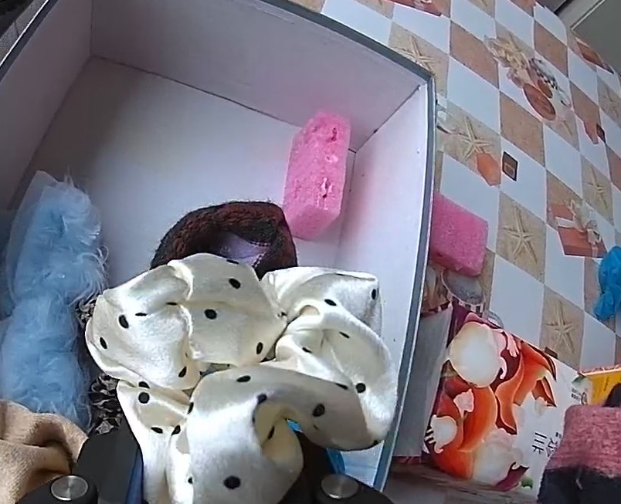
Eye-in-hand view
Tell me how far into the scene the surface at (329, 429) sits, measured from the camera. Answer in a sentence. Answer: The surface at (329, 429) has a depth from the camera of 85 millimeters.
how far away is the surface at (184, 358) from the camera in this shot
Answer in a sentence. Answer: The range from the camera to the surface at (184, 358) is 86 millimeters.
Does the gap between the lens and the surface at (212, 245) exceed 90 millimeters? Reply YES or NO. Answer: YES.
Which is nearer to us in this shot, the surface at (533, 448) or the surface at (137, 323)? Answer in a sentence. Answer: Between the surface at (137, 323) and the surface at (533, 448), the nearer to the camera turns out to be the surface at (137, 323).
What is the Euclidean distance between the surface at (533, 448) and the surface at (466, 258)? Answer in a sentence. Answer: The direct distance between the surface at (533, 448) and the surface at (466, 258) works out to 137 millimeters.
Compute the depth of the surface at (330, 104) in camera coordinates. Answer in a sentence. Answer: The distance from the camera to the surface at (330, 104) is 298 millimeters.
